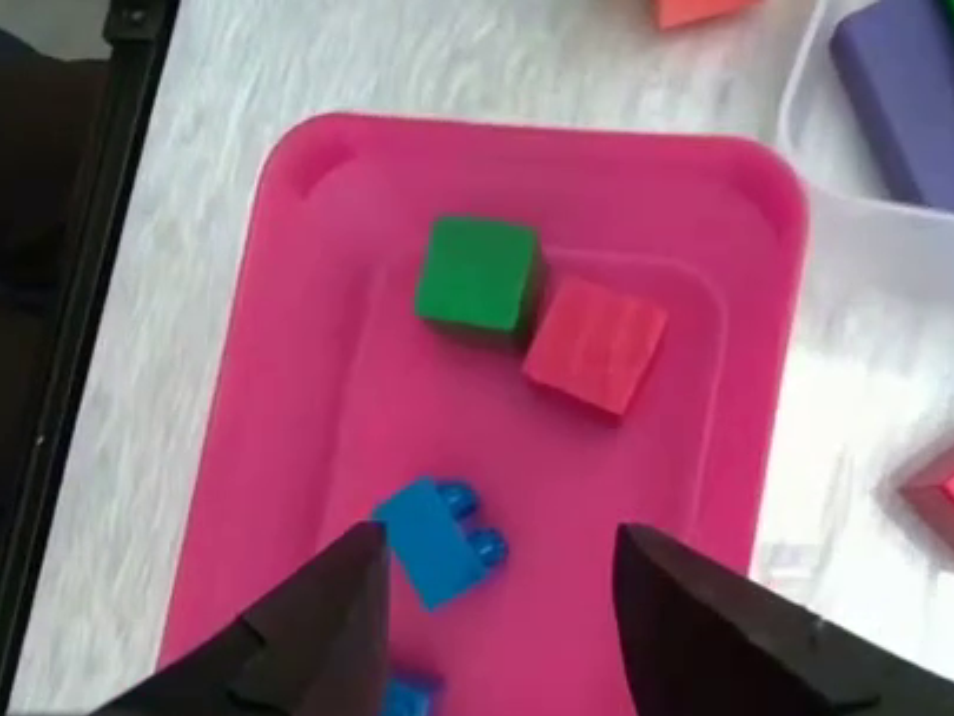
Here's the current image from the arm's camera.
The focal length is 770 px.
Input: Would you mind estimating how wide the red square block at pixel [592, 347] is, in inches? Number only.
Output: 1.2
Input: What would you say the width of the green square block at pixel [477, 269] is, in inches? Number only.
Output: 1.3
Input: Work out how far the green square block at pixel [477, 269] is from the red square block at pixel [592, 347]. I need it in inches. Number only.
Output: 1.5
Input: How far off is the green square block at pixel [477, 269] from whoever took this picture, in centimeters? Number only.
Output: 21.3
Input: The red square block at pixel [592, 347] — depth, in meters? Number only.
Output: 0.207
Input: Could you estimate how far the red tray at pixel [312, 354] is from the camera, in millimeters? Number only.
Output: 233
